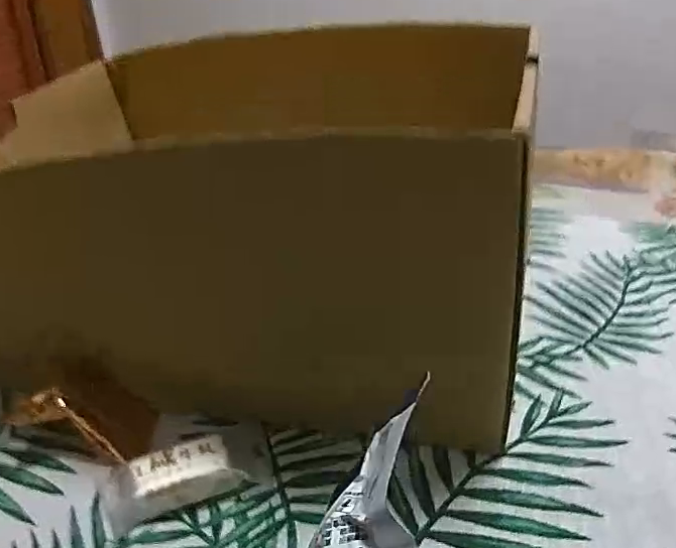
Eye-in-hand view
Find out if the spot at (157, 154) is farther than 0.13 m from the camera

yep

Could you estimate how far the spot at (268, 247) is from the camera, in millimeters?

197 mm

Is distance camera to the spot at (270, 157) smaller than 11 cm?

nope

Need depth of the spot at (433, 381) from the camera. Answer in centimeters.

20.9 cm

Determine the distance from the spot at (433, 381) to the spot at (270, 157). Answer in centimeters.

9.3 cm

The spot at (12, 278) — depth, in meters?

0.239 m

